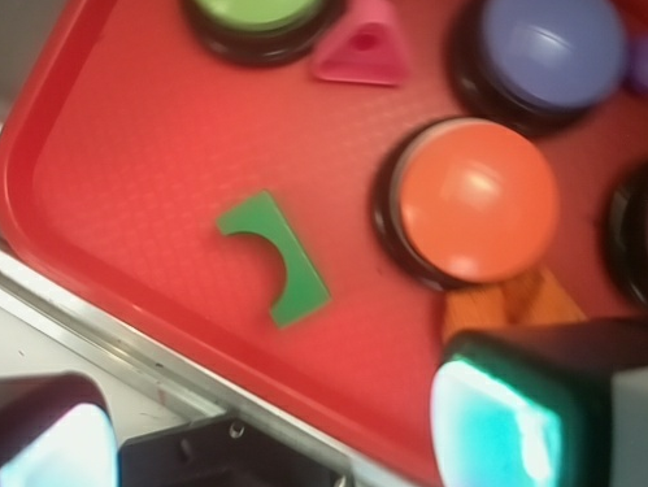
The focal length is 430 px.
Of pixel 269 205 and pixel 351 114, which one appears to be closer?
pixel 269 205

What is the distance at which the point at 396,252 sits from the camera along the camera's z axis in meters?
0.219

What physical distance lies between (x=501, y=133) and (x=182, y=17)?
17.4 cm

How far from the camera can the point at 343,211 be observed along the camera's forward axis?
0.739ft

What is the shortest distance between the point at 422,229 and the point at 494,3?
111 millimetres

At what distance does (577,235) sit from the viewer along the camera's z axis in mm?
232

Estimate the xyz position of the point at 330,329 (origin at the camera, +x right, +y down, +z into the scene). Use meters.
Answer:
(0.004, 0.045, 0.225)

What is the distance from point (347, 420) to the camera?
217 millimetres

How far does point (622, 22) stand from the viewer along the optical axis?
236 mm

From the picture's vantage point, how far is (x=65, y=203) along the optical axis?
0.220 metres

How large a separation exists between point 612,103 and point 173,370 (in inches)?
10.84

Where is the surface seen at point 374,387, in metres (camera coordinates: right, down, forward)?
(0.027, 0.075, 0.226)

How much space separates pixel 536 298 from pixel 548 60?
0.360 ft

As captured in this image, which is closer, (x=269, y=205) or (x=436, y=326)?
(x=269, y=205)

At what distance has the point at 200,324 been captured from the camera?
0.219 meters

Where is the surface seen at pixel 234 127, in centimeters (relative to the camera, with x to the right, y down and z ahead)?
(-4.7, -6.1, 22.3)

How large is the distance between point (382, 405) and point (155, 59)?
222 millimetres

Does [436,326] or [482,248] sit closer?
[482,248]

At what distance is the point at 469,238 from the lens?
0.199 m

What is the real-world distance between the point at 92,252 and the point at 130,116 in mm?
77

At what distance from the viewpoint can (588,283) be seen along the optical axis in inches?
9.14
